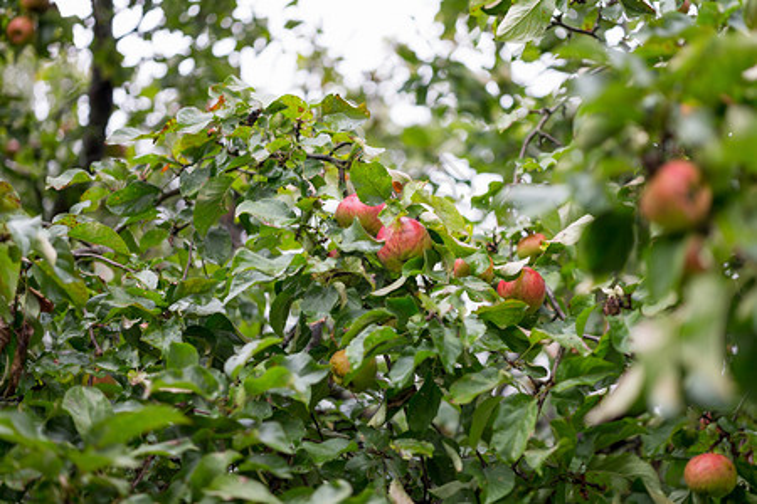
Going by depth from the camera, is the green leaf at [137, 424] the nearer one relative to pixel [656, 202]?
Nope.
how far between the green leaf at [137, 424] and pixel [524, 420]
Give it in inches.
17.0 inches.
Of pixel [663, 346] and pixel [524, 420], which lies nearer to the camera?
Pixel [663, 346].
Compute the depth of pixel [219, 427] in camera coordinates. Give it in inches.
45.2 inches.
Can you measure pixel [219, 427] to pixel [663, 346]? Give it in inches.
22.5 inches.
